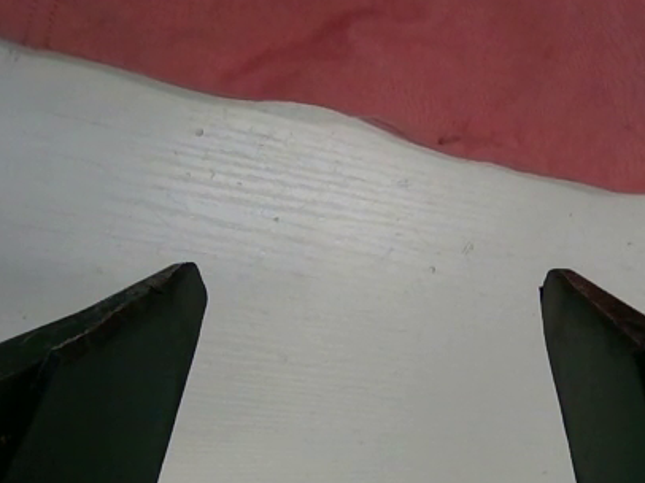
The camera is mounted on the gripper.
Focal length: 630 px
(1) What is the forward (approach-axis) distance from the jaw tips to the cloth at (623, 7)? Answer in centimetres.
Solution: 16.3
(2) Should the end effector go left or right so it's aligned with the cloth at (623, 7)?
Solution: right
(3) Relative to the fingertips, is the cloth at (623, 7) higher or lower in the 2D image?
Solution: higher
